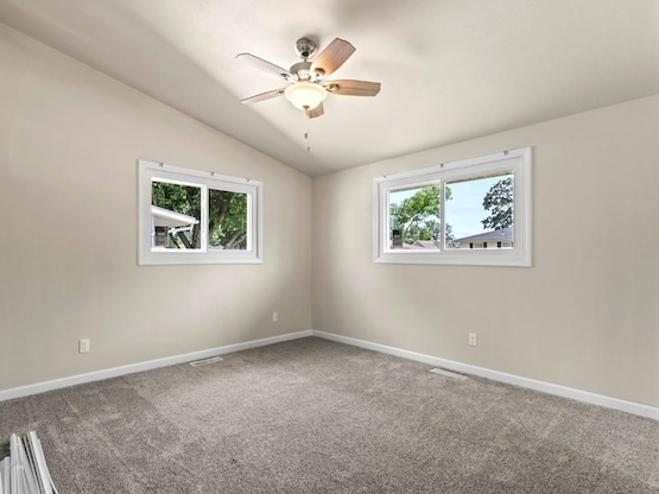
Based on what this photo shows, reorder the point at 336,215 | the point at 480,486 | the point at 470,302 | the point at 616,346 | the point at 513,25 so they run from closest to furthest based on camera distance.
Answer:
the point at 480,486 < the point at 513,25 < the point at 616,346 < the point at 470,302 < the point at 336,215

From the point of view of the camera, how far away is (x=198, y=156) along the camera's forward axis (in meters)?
4.29

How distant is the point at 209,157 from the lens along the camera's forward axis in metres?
4.38

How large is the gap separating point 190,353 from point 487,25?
3967mm

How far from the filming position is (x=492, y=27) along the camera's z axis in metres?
2.42

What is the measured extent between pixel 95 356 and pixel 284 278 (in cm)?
237

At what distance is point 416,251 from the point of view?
441 cm

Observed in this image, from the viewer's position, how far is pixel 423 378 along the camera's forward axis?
12.1 ft

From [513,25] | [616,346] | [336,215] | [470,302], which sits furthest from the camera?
[336,215]

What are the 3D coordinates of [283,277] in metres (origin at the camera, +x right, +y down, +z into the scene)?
(-0.63, 0.41, 5.16)

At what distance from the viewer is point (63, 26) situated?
2.99 meters

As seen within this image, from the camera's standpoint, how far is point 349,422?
8.96ft

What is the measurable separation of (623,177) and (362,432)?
8.82 feet

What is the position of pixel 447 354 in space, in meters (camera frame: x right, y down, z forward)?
(1.21, 1.11, 4.04)

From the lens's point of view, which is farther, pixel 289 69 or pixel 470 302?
pixel 470 302

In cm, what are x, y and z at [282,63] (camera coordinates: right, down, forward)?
(-38, -144, 302)

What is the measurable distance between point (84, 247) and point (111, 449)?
1.92 metres

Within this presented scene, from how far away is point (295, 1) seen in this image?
7.93ft

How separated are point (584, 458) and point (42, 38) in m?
5.01

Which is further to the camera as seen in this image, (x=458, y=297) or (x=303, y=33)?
(x=458, y=297)

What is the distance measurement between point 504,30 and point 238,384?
338 centimetres

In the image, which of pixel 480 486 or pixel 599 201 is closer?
pixel 480 486

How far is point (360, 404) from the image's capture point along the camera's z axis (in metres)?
3.05
